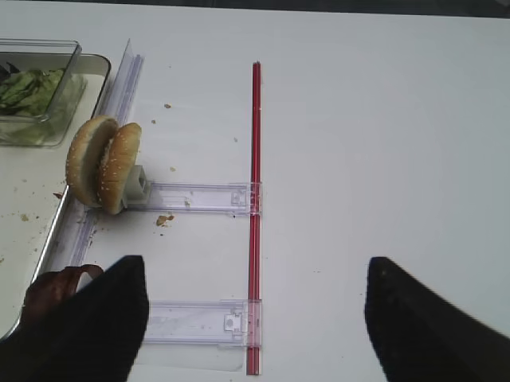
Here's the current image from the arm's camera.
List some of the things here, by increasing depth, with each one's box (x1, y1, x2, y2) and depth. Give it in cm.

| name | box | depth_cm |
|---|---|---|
| dark brown round object | [20, 264, 103, 328] | 28.8 |
| red strip | [247, 62, 261, 376] | 32.4 |
| clear plastic holder | [144, 300, 261, 347] | 33.7 |
| clear plastic holder | [69, 209, 99, 267] | 39.1 |
| metal tray | [0, 55, 112, 337] | 40.6 |
| clear plastic holder | [128, 183, 261, 216] | 41.4 |
| clear plastic container | [0, 39, 86, 146] | 46.2 |
| clear plastic holder | [100, 40, 144, 126] | 48.9 |

